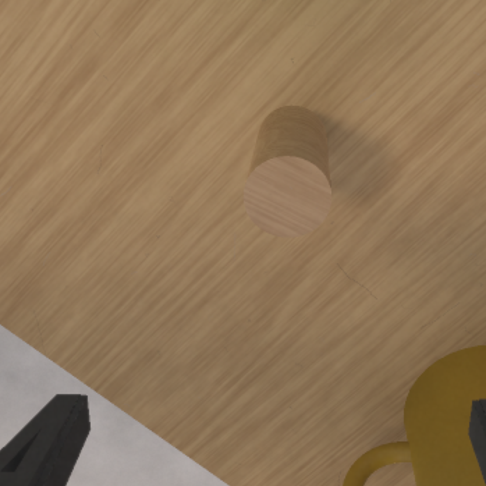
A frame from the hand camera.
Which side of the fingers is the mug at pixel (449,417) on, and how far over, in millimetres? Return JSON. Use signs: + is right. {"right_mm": 72}
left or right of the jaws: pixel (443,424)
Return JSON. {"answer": "right"}
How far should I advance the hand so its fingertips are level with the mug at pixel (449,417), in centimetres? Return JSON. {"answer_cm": 14.6}
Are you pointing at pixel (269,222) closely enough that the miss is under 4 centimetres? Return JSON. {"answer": true}
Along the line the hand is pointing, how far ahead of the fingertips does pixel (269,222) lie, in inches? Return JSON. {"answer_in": 4.5}
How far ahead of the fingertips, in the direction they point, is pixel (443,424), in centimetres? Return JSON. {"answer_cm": 14.5}
